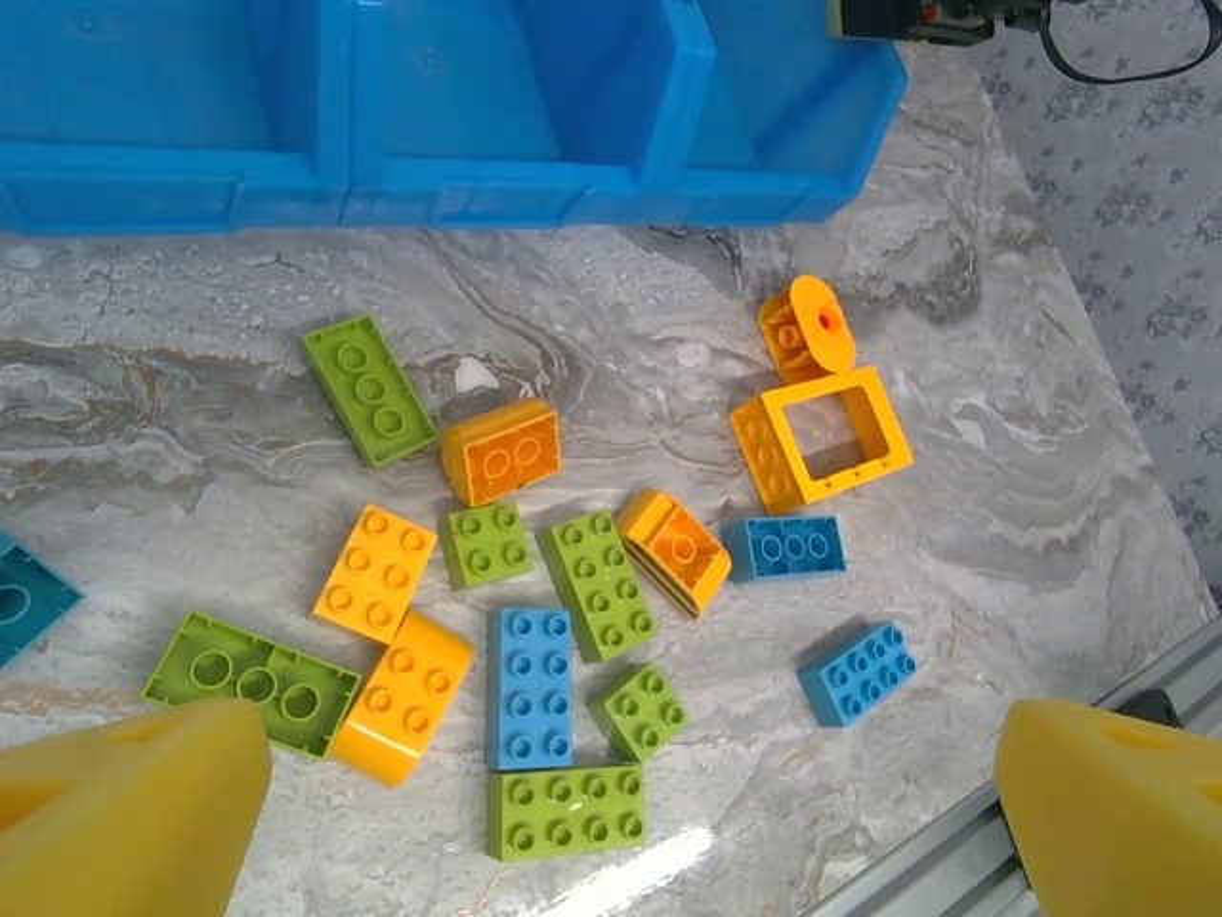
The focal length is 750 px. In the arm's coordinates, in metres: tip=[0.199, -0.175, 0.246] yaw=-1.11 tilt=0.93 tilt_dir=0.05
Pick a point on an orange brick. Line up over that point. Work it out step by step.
Orange brick: pixel (388, 730)
Going straight down, the gripper lands at: (348, 753)
Gap right in the image ≈ 0.012 m
Gap up in the image ≈ 0.009 m
Image right, in the arm's axes = (cos(yaw), sin(yaw)) = (cos(-1.11), sin(-1.11)) = (0.445, -0.896)
Image up, in the arm's axes = (-sin(yaw), cos(yaw)) = (0.896, 0.445)
Move = gap right × image right + gap up × image up = 0.012 × (0.445, -0.896) + 0.009 × (0.896, 0.445) = (0.013, -0.007) m
New position = tip + move = (0.199, -0.175) + (0.013, -0.007) = (0.212, -0.182) m
Distance to move = √(0.013² + (-0.007)²) = 0.015 m
Already lined up (within 0.02 m)? 0.015 < 0.02, so yes
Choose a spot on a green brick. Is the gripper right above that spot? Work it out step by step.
Green brick: pixel (302, 696)
Going straight down, the gripper lands at: (348, 753)
Gap right in the image ≈ -0.019 m
Gap up in the image ≈ 0.020 m
Image right, in the arm's axes = (cos(yaw), sin(yaw)) = (cos(-1.11), sin(-1.11)) = (0.445, -0.896)
Image up, in the arm's axes = (-sin(yaw), cos(yaw)) = (0.896, 0.445)
Move = gap right × image right + gap up × image up = -0.019 × (0.445, -0.896) + 0.020 × (0.896, 0.445) = (0.009, 0.026) m
New position = tip + move = (0.199, -0.175) + (0.009, 0.026) = (0.208, -0.149) m
Distance to move = √(0.009² + 0.026²) = 0.028 m
Lined up (within 0.02 m)? 0.028 ≥ 0.02, so no
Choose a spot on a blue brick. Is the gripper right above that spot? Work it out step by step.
Blue brick: pixel (527, 639)
Going straight down, the gripper lands at: (348, 753)
Gap right in the image ≈ 0.065 m
Gap up in the image ≈ 0.046 m
Image right, in the arm's axes = (cos(yaw), sin(yaw)) = (cos(-1.11), sin(-1.11)) = (0.445, -0.896)
Image up, in the arm's axes = (-sin(yaw), cos(yaw)) = (0.896, 0.445)
Move = gap right × image right + gap up × image up = 0.065 × (0.445, -0.896) + 0.046 × (0.896, 0.445) = (0.070, -0.038) m
New position = tip + move = (0.199, -0.175) + (0.070, -0.038) = (0.269, -0.213) m
Distance to move = √(0.070² + (-0.038)²) = 0.080 m
Lined up (within 0.02 m)? 0.080 ≥ 0.02, so no
